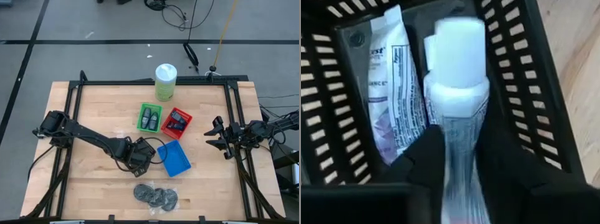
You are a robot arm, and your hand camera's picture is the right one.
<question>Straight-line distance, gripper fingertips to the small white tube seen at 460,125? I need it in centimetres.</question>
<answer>Approximately 1.6 cm.</answer>
